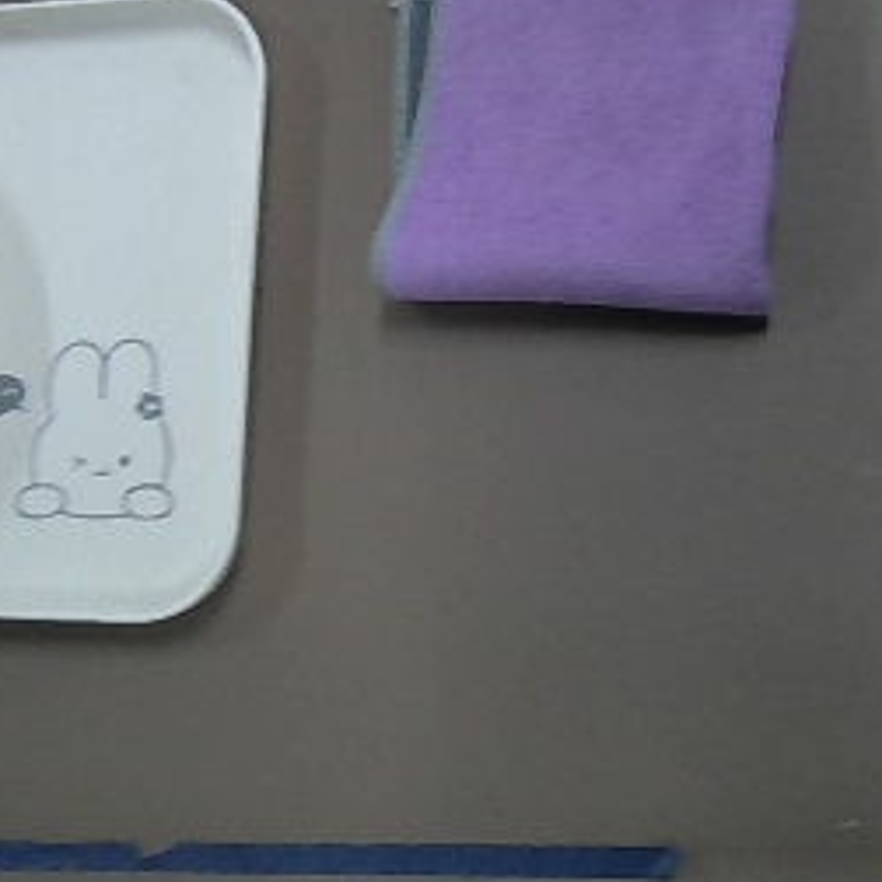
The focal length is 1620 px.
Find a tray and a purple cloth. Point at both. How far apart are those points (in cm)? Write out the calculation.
Tray: pixel (71, 141), depth ≈ 57.9 cm
Purple cloth: pixel (593, 99), depth ≈ 51.8 cm
Offset across the image ≈ 18.5 cm
Depth offset = 57.9 - 51.8 = 6.1 cm
Total distance = √(offset across the image² + depth offset²) = √(18.5² + 6.1²) = 19.5 cm
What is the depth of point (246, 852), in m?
0.524
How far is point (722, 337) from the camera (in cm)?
50.9
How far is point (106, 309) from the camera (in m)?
0.565
